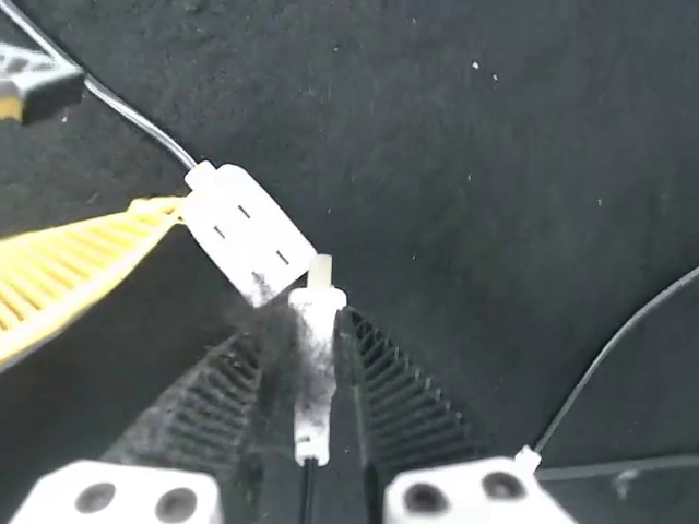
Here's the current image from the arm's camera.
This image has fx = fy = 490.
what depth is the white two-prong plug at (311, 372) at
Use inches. approximately 4.7 inches
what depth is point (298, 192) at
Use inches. approximately 7.6 inches
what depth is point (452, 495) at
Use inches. approximately 2.8 inches
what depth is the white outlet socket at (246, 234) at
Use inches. approximately 7.0 inches
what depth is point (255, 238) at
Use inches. approximately 7.0 inches
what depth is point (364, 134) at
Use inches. approximately 7.5 inches
